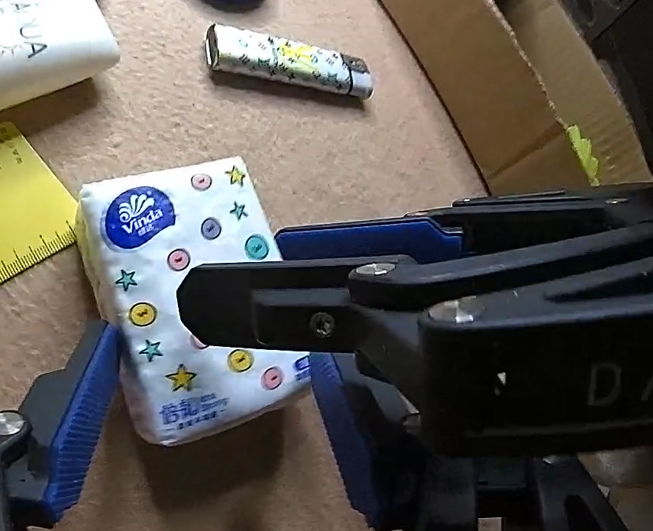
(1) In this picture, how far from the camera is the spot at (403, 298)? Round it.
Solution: 3 in
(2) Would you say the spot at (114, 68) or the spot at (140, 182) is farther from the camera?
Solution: the spot at (114, 68)
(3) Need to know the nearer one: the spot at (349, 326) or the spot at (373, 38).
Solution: the spot at (349, 326)
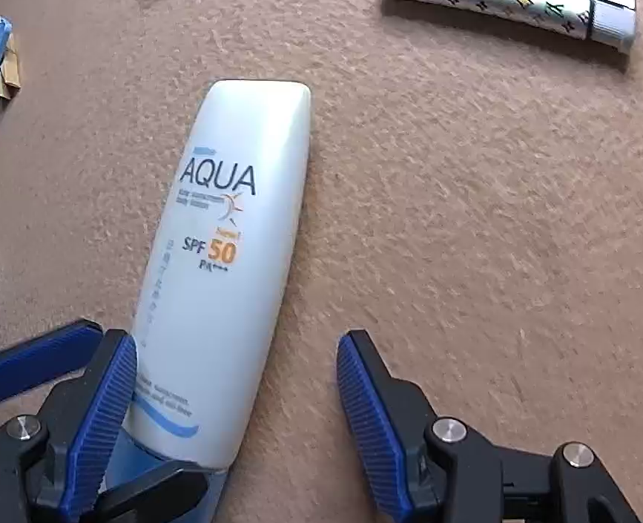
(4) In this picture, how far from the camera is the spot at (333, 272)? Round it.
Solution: 5 in
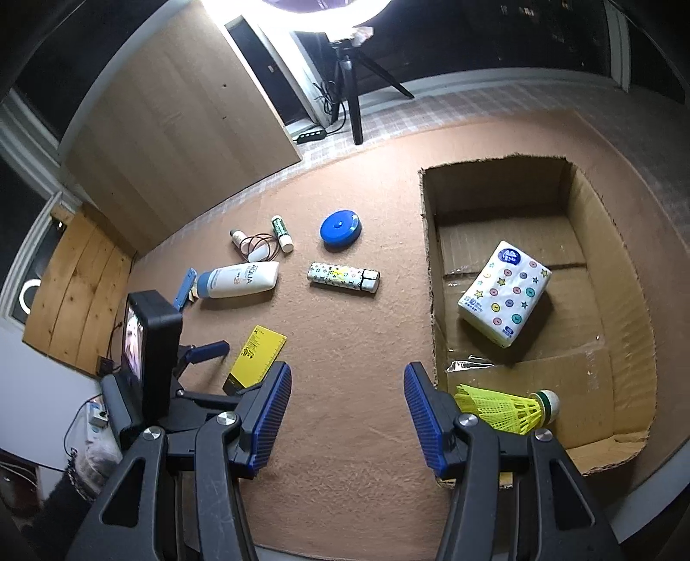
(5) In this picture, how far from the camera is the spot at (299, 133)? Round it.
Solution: 19 in
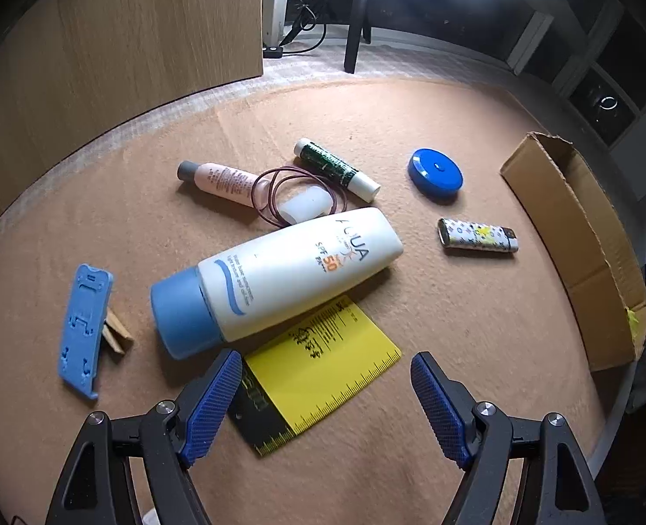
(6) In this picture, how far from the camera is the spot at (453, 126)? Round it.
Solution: 10 in
